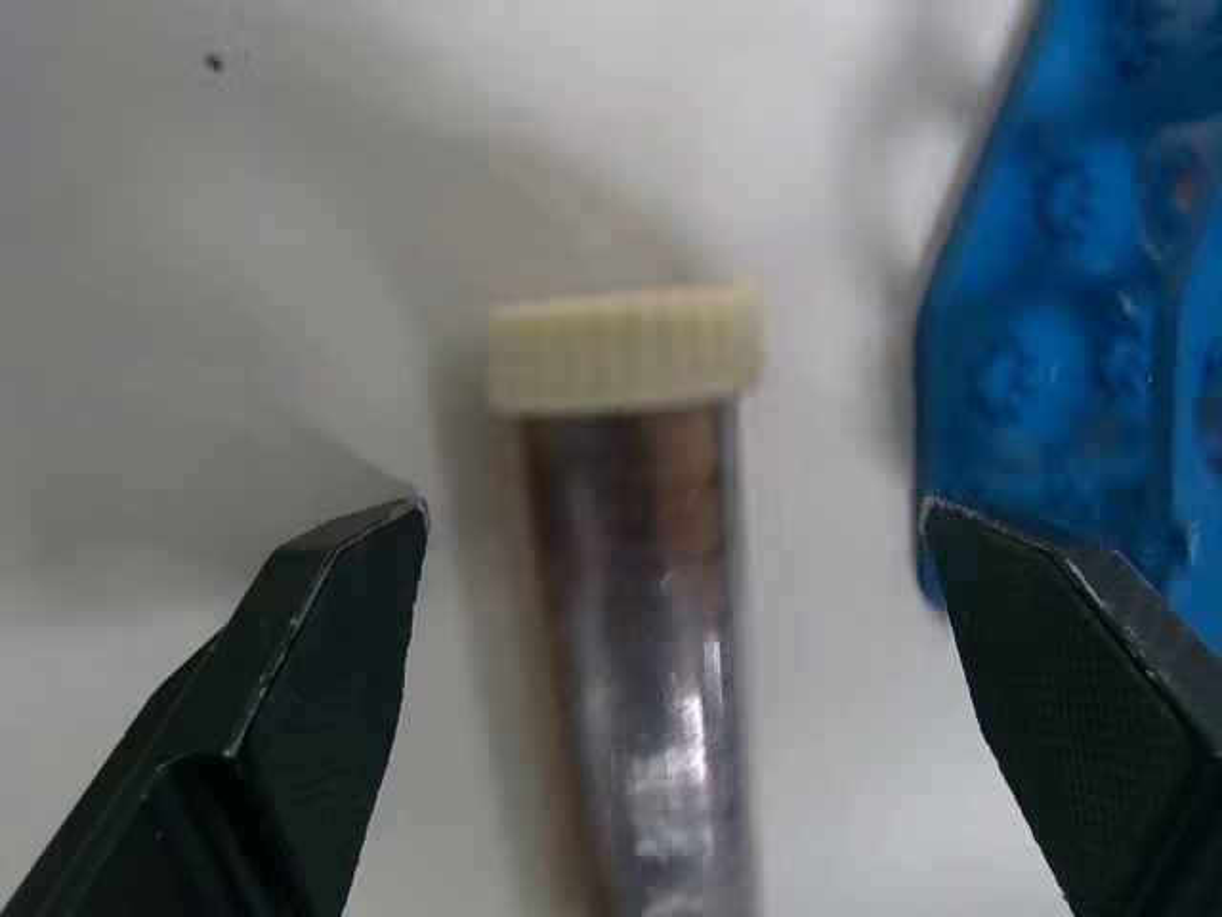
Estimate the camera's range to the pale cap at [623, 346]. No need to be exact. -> I'd estimate 0.09 metres.
